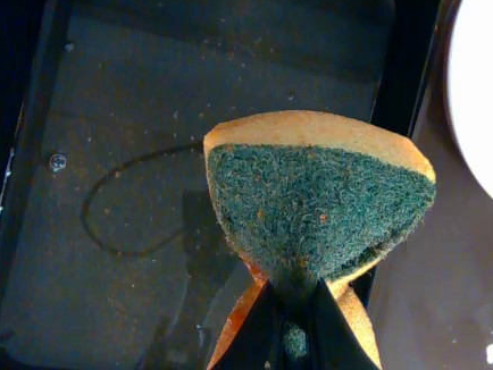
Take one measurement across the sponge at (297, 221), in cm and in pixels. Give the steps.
Real span ~ 4.4 cm
Opposite edges: (273, 284), (339, 117)
Apparent span = sqrt((339 - 273)**2 + (284 - 117)**2) = 180 px
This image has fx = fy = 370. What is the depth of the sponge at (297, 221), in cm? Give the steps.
Distance = focal length * real span / apparent span = 370 * 4.4 / 180 = 9.0 cm
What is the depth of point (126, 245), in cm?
19.3
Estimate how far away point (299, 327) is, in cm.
7.9
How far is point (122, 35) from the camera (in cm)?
18.8
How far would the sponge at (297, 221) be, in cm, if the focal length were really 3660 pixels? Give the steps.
Distance = focal length * real span / apparent span = 3660 * 4.4 / 180 = 89.5 cm
